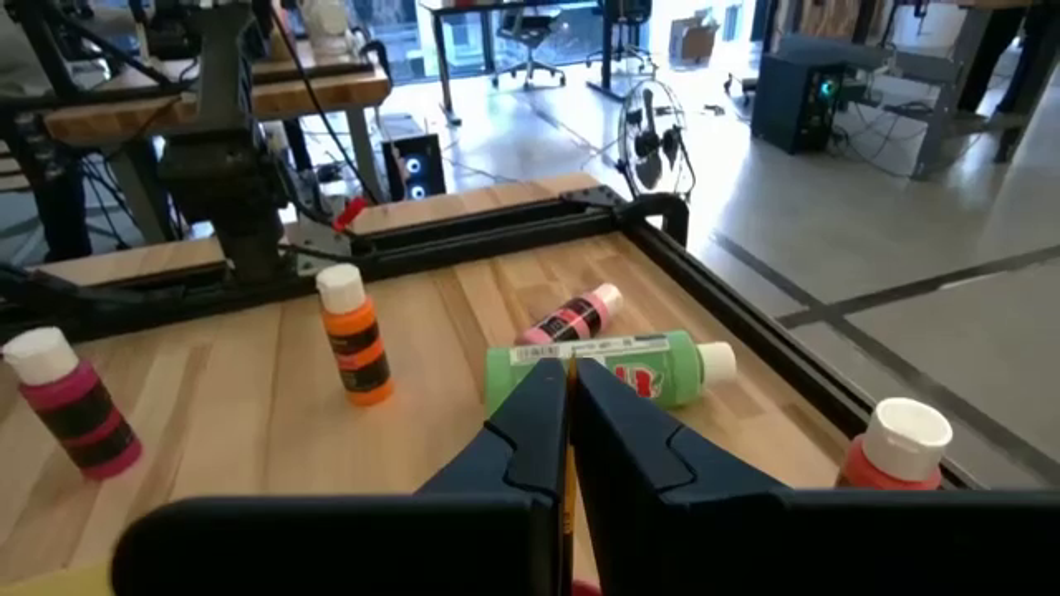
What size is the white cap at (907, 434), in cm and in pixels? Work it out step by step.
True span ≈ 3.2 cm
Edges: (887, 474), (922, 405)
Span in pixels = sqrt((922 - 887)^2 + (474 - 405)^2) = 77 px
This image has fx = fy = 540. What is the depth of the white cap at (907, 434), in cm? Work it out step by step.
Distance from the camera = focal length * true span / span in pixels = 540 * 3.2 / 77 = 22.4 cm
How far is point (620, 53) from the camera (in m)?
4.593
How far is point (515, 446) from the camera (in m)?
0.069
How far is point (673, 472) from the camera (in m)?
0.064
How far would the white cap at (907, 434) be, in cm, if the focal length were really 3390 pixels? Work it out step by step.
Distance from the camera = focal length * true span / span in pixels = 3390 * 3.2 / 77 = 140.9 cm
